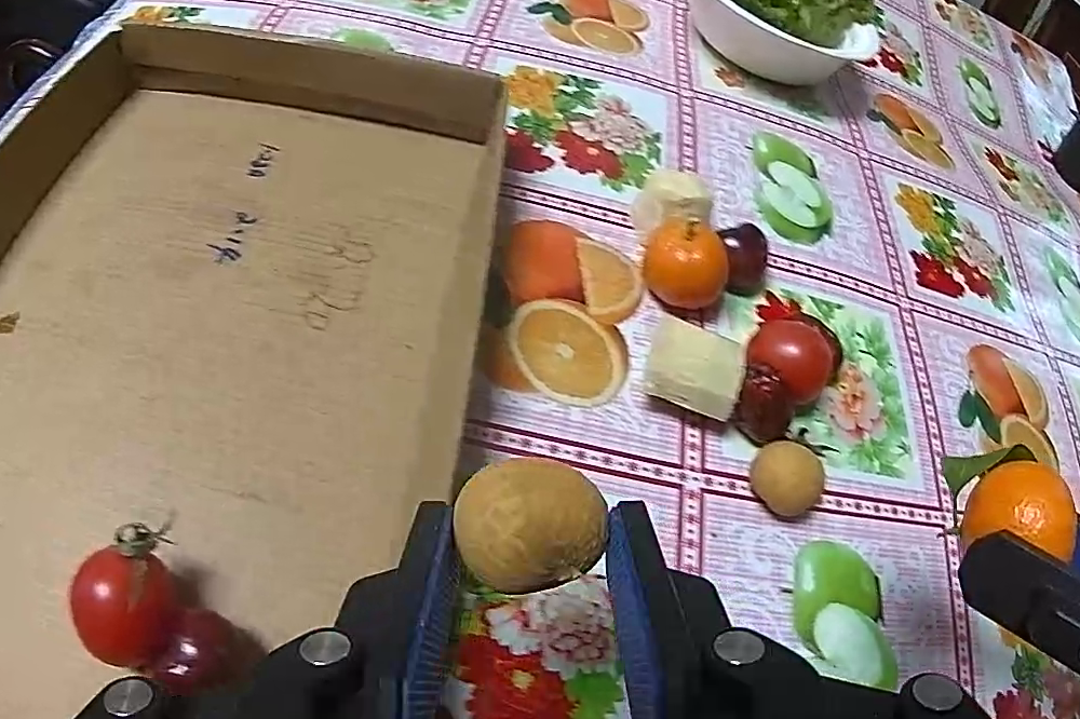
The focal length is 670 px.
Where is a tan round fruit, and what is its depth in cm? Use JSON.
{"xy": [528, 526], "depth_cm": 11.1}
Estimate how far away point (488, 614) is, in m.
0.190
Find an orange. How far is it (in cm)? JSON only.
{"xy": [1018, 510], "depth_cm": 11.8}
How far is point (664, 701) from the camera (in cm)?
7.3
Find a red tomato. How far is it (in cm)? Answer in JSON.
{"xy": [122, 601], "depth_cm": 13.5}
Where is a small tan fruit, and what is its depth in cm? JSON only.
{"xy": [786, 474], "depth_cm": 21.6}
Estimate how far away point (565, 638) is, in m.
0.190
